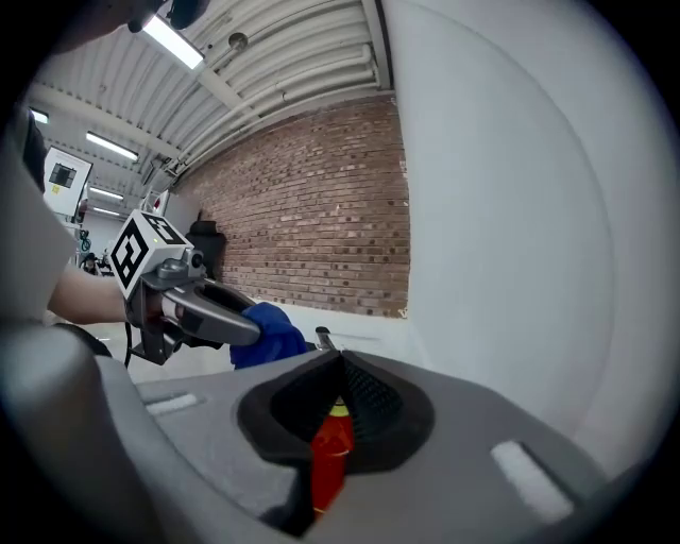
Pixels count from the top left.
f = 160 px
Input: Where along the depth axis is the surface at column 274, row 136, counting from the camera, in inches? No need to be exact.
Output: About 58 in.
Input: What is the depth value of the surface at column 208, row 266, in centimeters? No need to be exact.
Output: About 126 cm.
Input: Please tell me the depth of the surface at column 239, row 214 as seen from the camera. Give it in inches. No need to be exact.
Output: About 60 in.
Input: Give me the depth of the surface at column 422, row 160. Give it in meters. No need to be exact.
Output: About 0.55 m.
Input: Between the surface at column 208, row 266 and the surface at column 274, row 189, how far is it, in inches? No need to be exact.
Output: About 38 in.
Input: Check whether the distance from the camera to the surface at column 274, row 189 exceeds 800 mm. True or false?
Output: True.
